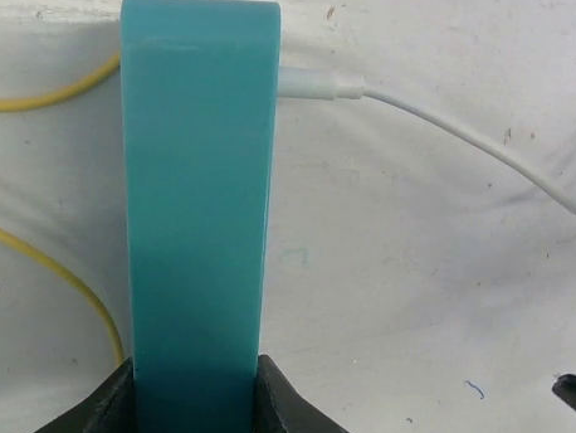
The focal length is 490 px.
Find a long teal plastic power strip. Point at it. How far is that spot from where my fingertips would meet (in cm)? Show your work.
Where the fingertips would meet: pixel (199, 362), depth ≈ 14.8 cm
Long teal plastic power strip: pixel (198, 57), depth ≈ 9.3 cm
Forward = object depth - fingertip depth = 9.3 - 14.8 = -5.5 cm
Right of the fingertips ≈ 0.3 cm
Down from the fingertips ≈ -6.7 cm
Total distance = √(forward² + right² + down²) = √((-5.5)² + 0.3² + (-6.7)²) = 8.7 cm
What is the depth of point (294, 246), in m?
0.182
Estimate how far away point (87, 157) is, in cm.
14.2
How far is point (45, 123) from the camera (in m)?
0.134
